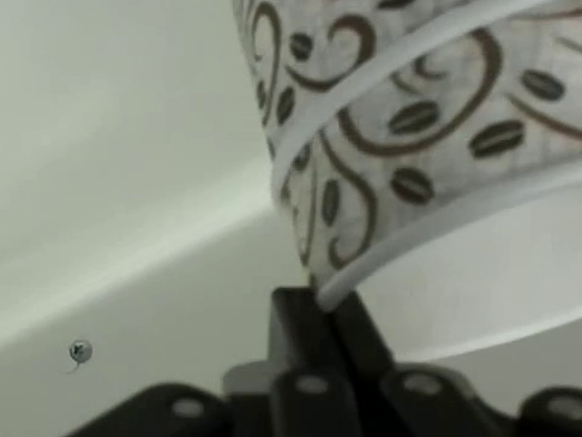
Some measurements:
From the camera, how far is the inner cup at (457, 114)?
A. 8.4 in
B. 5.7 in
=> B.
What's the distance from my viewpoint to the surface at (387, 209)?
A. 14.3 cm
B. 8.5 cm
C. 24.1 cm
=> A.
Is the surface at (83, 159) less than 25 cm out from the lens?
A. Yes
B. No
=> B.
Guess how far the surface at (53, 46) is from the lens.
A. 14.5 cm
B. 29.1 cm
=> B.
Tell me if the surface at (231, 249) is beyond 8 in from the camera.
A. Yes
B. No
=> A.
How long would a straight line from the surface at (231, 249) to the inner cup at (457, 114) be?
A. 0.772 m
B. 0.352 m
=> B.
